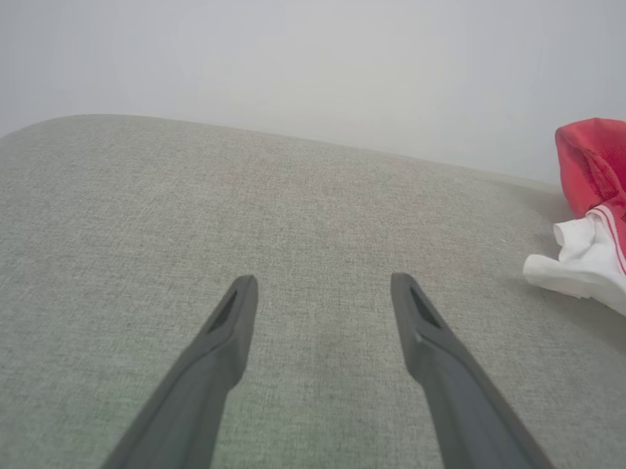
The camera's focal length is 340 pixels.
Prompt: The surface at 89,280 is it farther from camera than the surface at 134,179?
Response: no

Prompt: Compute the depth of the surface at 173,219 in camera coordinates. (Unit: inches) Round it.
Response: 9 inches from the camera.

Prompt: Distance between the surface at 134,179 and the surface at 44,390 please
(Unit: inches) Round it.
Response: ~7 inches

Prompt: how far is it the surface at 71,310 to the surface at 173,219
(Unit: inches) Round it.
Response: I get 3 inches.

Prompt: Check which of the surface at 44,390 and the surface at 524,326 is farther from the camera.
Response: I'd go with the surface at 524,326.

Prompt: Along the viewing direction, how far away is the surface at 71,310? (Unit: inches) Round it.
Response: About 7 inches.

